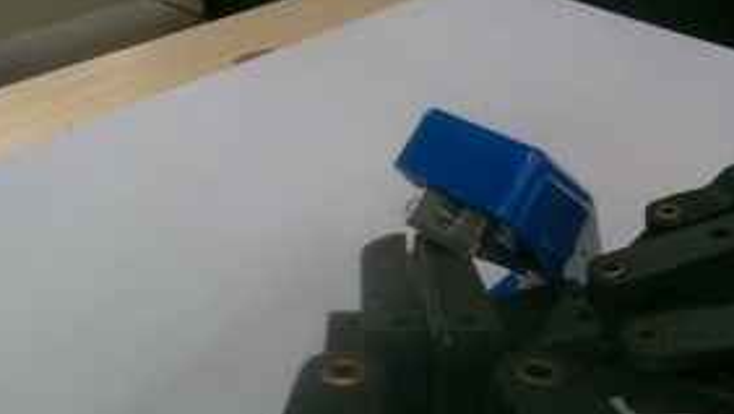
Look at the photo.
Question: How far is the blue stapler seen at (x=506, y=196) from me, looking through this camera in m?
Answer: Around 0.096m

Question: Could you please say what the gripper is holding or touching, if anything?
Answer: The gripper appears to be holding or touching a blue object with a metal end, which looks like a stapler.

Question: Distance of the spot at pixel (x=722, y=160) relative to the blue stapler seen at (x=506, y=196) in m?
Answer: Around 0.279m

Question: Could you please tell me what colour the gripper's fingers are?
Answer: Black or dark grey.

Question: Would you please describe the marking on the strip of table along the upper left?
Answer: A light wood grain.

